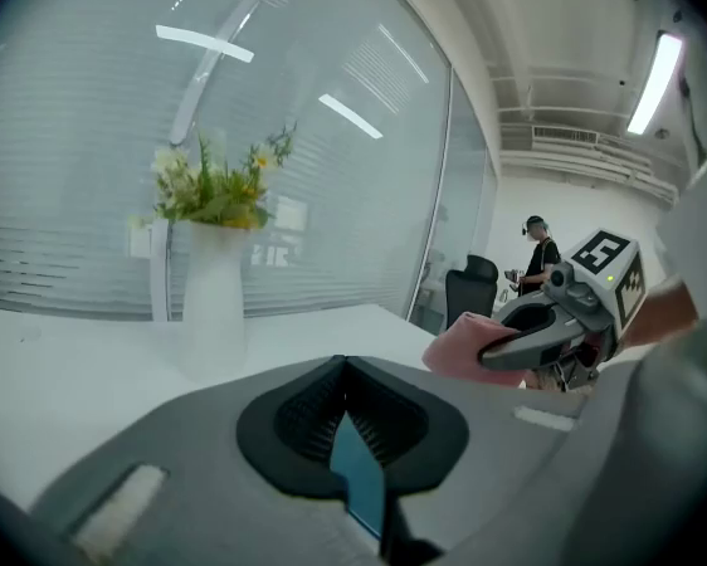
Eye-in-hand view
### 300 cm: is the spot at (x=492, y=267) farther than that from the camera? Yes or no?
no

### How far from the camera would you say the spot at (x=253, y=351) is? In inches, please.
Looks like 13.7 in.

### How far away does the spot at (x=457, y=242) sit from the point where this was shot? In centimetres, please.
145.3 cm or so.

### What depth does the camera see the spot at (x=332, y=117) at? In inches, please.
The depth is 17.1 in.

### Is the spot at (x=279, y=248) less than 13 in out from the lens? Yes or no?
no

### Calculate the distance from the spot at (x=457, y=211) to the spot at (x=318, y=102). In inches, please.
My estimate is 49.6 in.

